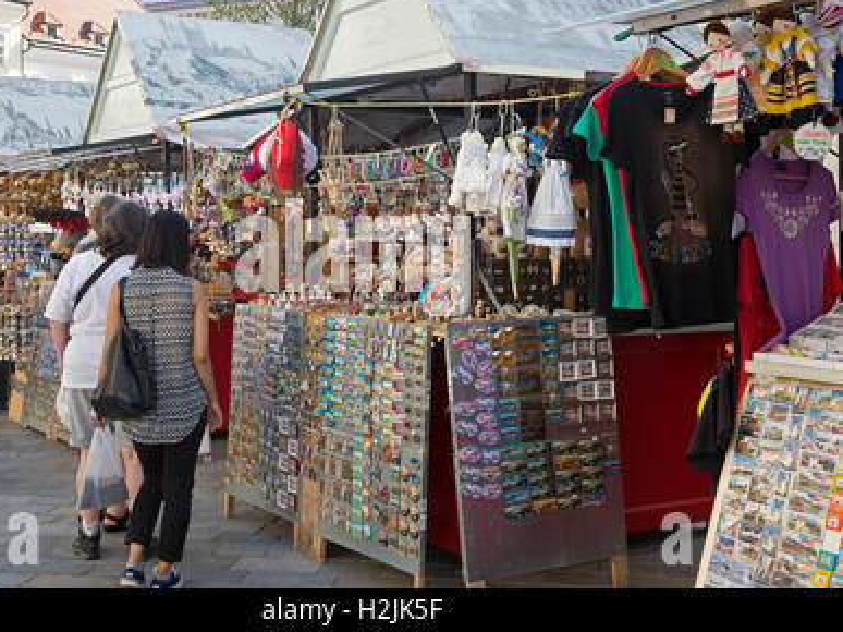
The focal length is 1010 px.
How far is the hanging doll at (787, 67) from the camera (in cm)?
328.3
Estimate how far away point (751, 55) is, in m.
3.375
